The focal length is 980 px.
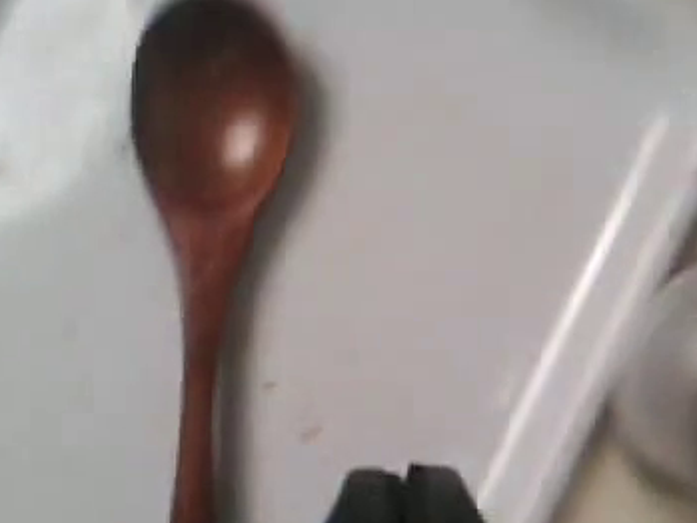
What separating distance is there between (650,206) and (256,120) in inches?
4.21

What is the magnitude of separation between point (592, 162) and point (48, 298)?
151 millimetres

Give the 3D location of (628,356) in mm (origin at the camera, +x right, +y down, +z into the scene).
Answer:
(73, 25, 252)

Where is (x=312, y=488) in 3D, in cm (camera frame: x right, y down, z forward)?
(-1.0, 6.1, 26.4)

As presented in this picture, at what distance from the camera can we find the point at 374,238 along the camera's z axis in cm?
26.6

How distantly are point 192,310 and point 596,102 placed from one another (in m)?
0.121

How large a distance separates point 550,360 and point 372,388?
1.90 inches

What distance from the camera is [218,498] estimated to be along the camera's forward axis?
0.870 ft

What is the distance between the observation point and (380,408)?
0.865 feet

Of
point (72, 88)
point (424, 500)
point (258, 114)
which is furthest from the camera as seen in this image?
point (72, 88)

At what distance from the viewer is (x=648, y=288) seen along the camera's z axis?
0.847ft

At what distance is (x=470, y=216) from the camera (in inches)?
10.38

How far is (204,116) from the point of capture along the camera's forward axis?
253mm

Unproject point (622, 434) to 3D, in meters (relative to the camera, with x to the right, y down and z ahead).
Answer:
(0.071, 0.045, 0.252)

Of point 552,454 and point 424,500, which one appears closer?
point 424,500

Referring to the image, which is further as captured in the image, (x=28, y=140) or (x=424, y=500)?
(x=28, y=140)

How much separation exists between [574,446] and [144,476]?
0.376ft

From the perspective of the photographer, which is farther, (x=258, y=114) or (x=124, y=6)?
(x=124, y=6)

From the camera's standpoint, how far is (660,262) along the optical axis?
0.851 ft

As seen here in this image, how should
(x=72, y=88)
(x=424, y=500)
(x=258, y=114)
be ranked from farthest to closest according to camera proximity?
(x=72, y=88) → (x=258, y=114) → (x=424, y=500)

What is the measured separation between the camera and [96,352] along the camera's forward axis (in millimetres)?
269

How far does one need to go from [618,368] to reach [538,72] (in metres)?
0.082

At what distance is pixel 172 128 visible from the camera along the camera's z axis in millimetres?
254
